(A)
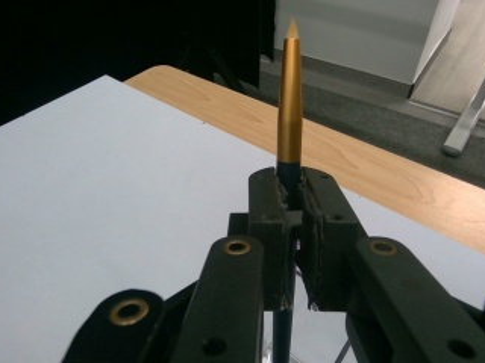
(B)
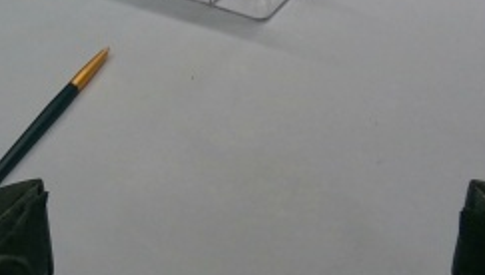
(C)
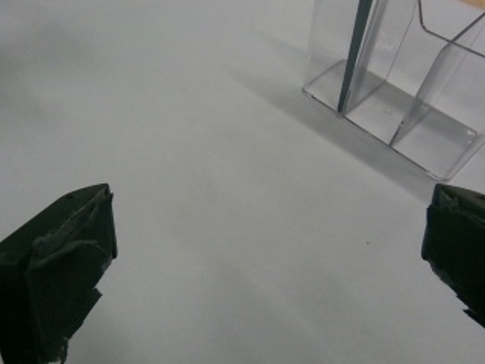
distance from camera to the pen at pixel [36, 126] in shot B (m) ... 0.23
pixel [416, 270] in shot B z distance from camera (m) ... 0.18
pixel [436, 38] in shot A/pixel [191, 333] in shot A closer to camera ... pixel [191, 333] in shot A
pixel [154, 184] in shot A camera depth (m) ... 0.33
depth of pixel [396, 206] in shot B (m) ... 0.20
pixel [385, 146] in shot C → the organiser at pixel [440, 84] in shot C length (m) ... 0.06
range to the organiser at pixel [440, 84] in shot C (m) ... 0.19
